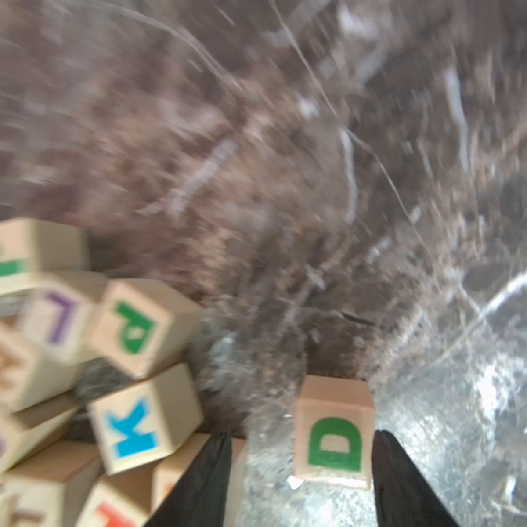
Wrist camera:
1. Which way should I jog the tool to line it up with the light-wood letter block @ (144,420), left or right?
left
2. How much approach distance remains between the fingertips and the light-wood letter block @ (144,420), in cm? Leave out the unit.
2.1
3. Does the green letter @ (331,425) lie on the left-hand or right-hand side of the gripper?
right
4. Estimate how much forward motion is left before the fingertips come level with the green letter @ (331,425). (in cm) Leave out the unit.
1.4
